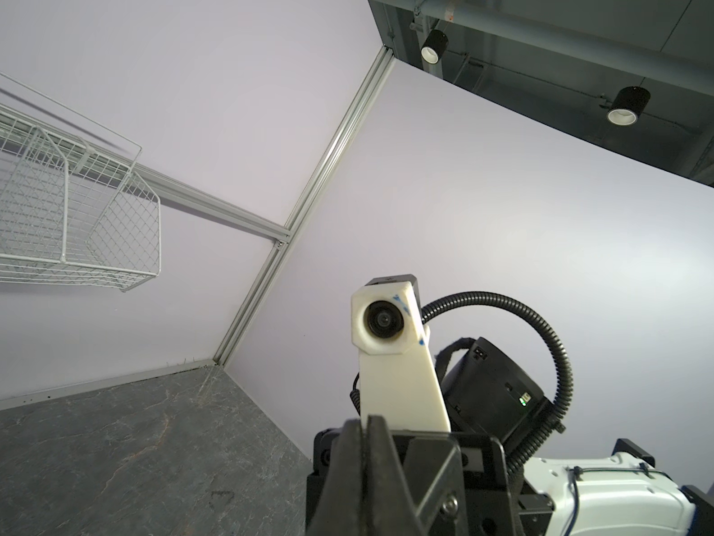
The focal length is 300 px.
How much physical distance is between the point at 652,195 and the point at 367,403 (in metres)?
0.80

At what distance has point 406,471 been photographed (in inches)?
4.91

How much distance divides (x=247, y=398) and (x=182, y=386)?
0.16m

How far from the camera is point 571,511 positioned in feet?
0.82

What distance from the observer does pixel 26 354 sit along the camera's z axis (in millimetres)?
485

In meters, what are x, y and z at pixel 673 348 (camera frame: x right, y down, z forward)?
(0.623, 0.147, 0.594)

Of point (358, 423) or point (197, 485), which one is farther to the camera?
point (197, 485)

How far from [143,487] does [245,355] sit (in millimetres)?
407

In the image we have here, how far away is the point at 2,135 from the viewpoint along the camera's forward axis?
1.089ft

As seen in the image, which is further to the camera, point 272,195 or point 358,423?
point 272,195

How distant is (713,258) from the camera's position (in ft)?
1.93

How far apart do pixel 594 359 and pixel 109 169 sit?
91.9 cm

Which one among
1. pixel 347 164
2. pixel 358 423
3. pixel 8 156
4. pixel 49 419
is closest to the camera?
pixel 358 423

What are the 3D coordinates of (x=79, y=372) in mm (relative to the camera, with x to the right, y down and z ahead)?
(-516, 181, 569)

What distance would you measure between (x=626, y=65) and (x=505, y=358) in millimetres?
2391

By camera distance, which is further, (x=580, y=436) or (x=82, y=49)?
(x=580, y=436)

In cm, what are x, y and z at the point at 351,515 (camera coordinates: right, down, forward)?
(-0.1, 4.6, 6.1)

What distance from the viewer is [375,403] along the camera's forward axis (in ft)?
0.51

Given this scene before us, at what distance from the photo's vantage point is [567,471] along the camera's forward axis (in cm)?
28.1

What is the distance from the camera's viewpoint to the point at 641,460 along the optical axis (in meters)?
0.32

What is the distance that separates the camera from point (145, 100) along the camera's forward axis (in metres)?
0.43

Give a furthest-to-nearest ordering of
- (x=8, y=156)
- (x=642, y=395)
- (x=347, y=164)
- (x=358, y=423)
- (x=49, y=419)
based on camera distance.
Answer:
(x=347, y=164), (x=642, y=395), (x=49, y=419), (x=8, y=156), (x=358, y=423)

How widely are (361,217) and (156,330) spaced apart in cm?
54.4
